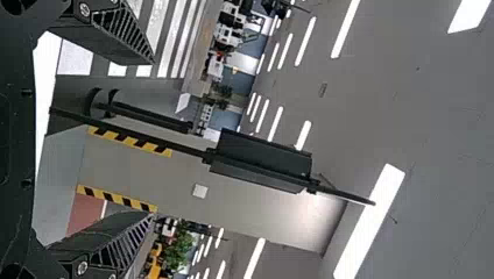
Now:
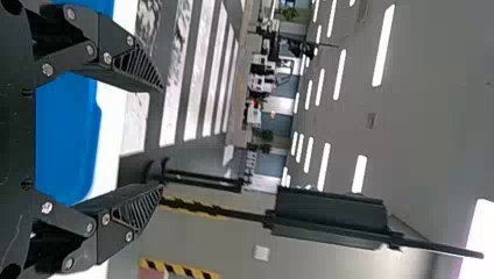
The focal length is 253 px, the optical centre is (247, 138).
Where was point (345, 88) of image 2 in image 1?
[307, 56]
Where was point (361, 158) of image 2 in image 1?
[307, 123]
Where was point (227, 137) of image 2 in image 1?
[184, 84]
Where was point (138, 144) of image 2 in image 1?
[83, 66]
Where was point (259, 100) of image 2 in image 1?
[223, 53]
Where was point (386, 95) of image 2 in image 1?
[341, 69]
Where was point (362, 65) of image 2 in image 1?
[327, 36]
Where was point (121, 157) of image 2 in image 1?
[60, 75]
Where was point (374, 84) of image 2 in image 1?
[333, 56]
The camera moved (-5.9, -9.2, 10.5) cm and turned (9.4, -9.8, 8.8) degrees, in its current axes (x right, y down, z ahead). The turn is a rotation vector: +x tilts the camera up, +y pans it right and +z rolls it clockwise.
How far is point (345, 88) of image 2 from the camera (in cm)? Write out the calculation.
Same point in image 1: (307, 56)
Lens distortion: small
Without the rotation = (307, 56) rotated by (-9.4, 9.8, -8.8) degrees = (341, 85)
Disparity in x = 341 - 345 = -4 px, too small to triangulate
Depth ≈ 553.7 cm
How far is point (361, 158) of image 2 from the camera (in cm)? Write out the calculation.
Same point in image 1: (307, 123)
Lens distortion: small
Without the rotation = (307, 123) rotated by (-9.4, 9.8, -8.8) degrees = (355, 152)
Disparity in x = 355 - 361 = -6 px, too small to triangulate
Depth ≈ 407.9 cm
